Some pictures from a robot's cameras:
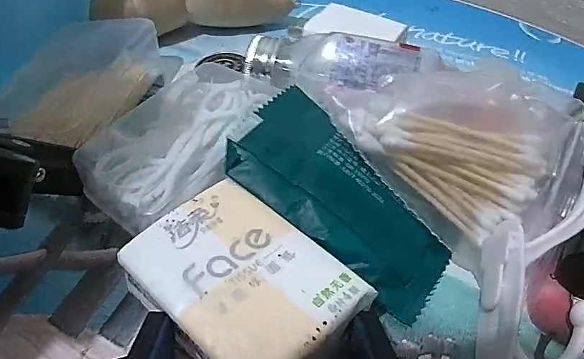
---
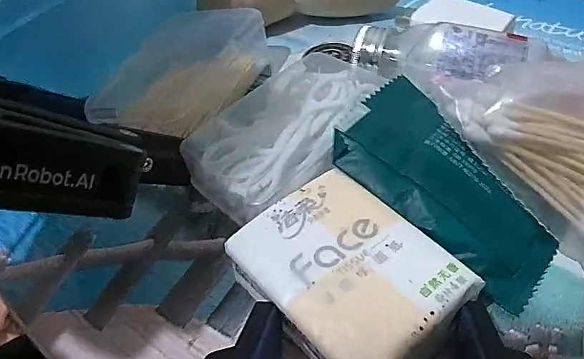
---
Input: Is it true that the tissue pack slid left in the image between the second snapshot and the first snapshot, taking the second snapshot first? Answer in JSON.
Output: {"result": "yes"}
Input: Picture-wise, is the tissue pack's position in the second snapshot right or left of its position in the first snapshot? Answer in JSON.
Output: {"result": "right"}
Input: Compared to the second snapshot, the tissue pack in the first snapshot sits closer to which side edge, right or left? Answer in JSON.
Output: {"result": "left"}
